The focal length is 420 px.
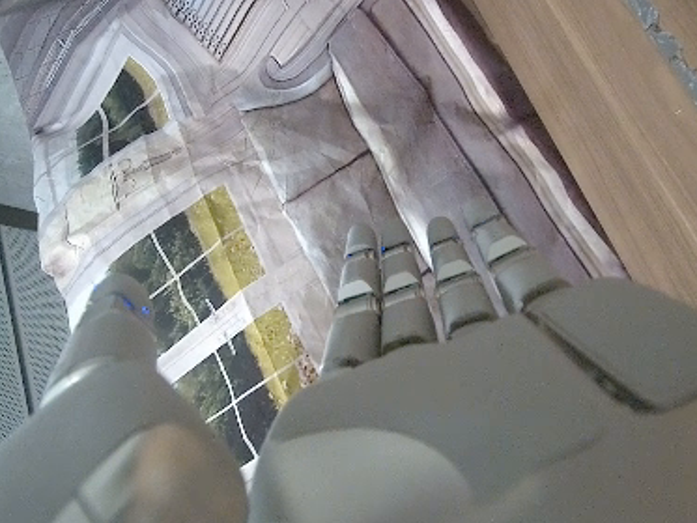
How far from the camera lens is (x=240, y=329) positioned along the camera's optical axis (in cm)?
59.1

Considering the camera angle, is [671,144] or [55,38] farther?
[55,38]

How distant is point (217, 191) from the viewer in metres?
0.635

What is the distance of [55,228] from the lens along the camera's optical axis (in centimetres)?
72.9

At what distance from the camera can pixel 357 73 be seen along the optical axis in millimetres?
651

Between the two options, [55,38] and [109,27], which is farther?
[55,38]

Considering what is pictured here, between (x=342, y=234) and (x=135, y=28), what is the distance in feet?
1.731

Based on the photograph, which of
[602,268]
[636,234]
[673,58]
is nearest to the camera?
[673,58]

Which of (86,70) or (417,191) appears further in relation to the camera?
(86,70)

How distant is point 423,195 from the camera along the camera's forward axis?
0.616 m

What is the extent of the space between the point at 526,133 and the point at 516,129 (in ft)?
0.044

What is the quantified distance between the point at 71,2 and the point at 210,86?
0.368 m

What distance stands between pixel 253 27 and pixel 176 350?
1.607 feet

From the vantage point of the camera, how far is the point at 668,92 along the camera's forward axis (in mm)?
286

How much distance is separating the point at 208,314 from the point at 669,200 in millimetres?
556

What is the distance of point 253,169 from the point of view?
0.643 metres

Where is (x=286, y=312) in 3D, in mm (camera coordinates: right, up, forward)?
(-85, -64, 578)

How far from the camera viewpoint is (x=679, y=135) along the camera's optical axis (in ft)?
0.969

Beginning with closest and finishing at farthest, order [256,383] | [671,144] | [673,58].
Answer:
[673,58] < [671,144] < [256,383]

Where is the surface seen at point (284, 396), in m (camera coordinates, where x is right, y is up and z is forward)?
(-0.084, -0.166, 0.562)

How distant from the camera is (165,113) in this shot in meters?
0.748

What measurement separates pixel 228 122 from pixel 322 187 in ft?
0.711

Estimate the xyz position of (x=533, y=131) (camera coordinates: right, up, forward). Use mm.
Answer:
(251, 162, 552)
